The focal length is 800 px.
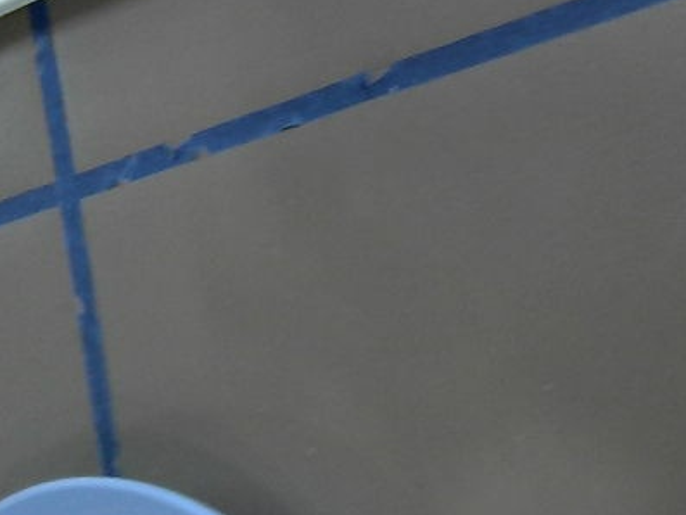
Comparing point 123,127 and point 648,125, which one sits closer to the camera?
point 648,125

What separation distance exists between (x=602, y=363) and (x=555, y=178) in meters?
0.055

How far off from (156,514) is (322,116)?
0.458 ft

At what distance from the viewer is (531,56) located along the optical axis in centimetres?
23.5

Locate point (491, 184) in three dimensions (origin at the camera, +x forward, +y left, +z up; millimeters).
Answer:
(240, -45, 22)

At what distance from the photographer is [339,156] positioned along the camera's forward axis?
262 mm

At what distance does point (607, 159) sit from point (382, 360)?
0.303ft

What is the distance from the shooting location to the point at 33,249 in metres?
0.317

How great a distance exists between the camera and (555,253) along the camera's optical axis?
231mm

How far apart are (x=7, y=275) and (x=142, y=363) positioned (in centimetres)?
7.2

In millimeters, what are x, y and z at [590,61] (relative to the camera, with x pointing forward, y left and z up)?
(227, -72, 58)

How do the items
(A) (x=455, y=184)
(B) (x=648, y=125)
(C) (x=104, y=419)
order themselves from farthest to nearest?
1. (C) (x=104, y=419)
2. (A) (x=455, y=184)
3. (B) (x=648, y=125)

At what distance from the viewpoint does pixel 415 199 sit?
251 millimetres

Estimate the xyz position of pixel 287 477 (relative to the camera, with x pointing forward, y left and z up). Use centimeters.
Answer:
(26.6, 1.8, -7.1)

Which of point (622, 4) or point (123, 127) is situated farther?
point (123, 127)

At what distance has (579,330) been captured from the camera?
0.749ft

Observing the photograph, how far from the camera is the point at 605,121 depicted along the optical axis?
0.225 metres

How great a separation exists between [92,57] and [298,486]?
17.5cm

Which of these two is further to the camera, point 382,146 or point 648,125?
point 382,146

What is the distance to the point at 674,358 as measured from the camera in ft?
0.712

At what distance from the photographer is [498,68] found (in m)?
0.239

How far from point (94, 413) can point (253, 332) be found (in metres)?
0.073

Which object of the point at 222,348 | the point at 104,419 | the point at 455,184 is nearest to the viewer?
the point at 455,184
